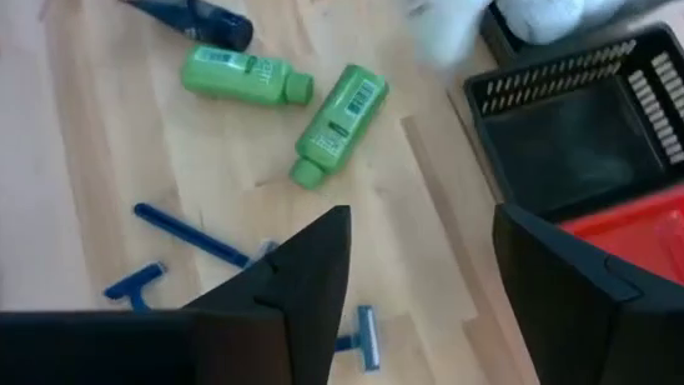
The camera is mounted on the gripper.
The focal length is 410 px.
[INFO] the green bottle near (x=332, y=135) grasp width: 35mm.
[INFO] the green bottle near (x=332, y=135) major axis length: 96mm.
